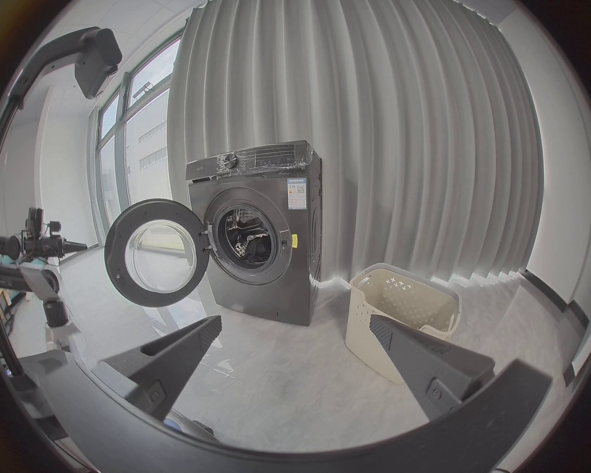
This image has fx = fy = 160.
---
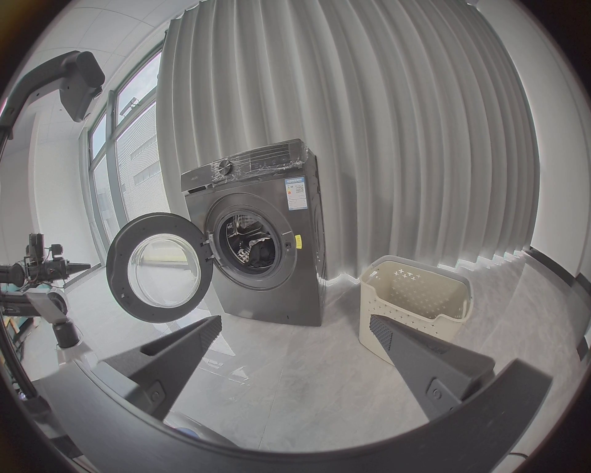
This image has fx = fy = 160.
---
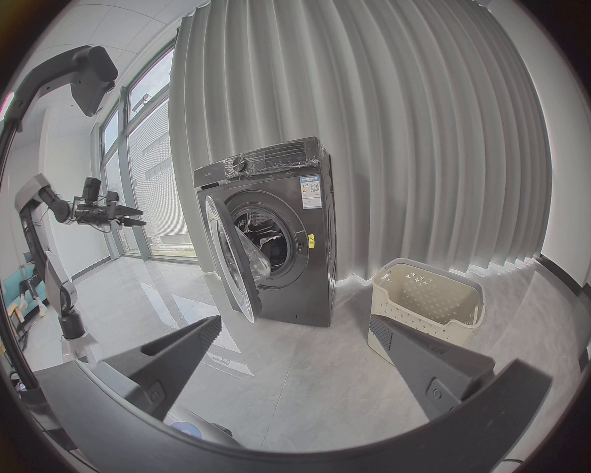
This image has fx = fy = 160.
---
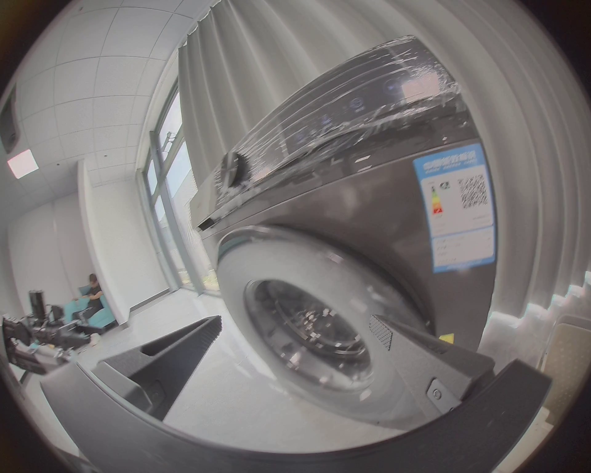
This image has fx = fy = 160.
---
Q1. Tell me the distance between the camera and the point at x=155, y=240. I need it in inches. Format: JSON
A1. {"estimate_in": 110.1}

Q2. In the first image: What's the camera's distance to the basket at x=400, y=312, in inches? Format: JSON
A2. {"estimate_in": 23.8}

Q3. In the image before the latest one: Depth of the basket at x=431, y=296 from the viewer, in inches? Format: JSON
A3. {"estimate_in": 20.2}

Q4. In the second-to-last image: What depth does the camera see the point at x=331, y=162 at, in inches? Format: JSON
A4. {"estimate_in": 33.3}

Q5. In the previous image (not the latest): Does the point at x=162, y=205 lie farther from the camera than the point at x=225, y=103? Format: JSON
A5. {"estimate": true}

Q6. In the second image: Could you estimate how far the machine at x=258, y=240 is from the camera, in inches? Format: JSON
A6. {"estimate_in": 33.0}

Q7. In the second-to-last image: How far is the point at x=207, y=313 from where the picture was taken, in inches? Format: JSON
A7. {"estimate_in": 35.7}

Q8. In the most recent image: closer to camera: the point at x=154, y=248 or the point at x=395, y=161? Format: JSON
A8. {"estimate": "point at x=395, y=161"}

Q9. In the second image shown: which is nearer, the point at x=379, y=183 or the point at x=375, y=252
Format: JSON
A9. {"estimate": "point at x=379, y=183"}

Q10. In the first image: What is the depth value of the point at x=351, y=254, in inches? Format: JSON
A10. {"estimate_in": 40.8}

